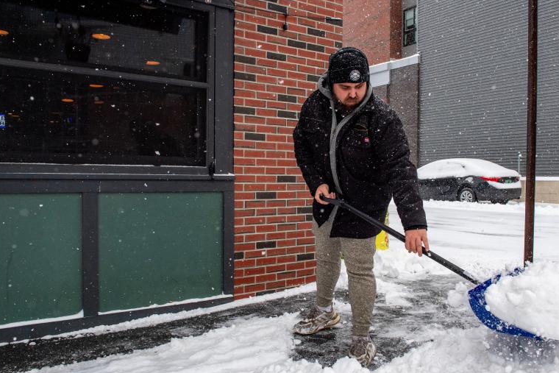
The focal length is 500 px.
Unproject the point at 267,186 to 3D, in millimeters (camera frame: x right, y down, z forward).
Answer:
(-108, 0, 4568)

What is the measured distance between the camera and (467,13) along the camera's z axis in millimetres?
18546

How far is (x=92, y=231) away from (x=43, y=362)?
3.10ft

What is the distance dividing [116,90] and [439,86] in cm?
1775

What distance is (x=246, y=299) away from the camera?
4424 millimetres

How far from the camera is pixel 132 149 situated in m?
4.02

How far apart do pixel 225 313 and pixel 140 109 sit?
1.77 m

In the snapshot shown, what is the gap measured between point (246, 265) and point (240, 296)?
0.87ft

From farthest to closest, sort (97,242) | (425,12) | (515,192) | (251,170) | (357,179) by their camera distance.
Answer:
1. (425,12)
2. (515,192)
3. (251,170)
4. (97,242)
5. (357,179)

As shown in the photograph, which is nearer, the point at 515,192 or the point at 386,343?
the point at 386,343

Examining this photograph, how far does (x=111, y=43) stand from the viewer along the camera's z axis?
12.8 ft

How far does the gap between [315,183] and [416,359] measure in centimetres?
123

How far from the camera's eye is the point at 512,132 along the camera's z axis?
16725mm

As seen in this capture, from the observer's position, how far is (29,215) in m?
3.53

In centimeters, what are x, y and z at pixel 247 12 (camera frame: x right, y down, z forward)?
(-28, -151, 440)

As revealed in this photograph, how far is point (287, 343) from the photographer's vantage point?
334 cm

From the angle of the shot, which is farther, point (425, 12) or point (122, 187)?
point (425, 12)

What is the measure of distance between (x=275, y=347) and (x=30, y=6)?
289 centimetres

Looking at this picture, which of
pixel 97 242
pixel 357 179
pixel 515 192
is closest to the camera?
pixel 357 179

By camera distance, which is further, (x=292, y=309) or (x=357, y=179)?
(x=292, y=309)

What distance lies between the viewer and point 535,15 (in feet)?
10.4

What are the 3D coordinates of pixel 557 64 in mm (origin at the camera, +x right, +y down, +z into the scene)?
(8603, -3775, 15100)

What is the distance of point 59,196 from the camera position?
11.9 feet
